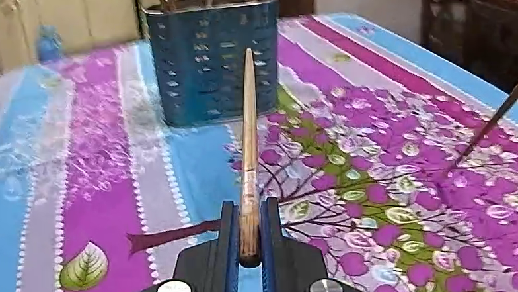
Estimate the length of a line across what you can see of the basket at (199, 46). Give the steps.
True size ≈ 14.2 cm
Edges: (155, 67), (276, 47)
Size in the image = √((276 - 155)² + (67 - 47)²) = 123 px
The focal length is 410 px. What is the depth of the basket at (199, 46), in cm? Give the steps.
Distance = focal length · true size / size in the image = 410 · 14.2 / 123 = 47.3 cm
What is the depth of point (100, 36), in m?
3.119
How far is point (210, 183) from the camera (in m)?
0.389
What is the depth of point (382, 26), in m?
1.937
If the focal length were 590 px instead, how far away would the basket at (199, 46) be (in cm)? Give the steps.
Distance = focal length · true size / size in the image = 590 · 14.2 / 123 = 68.1 cm
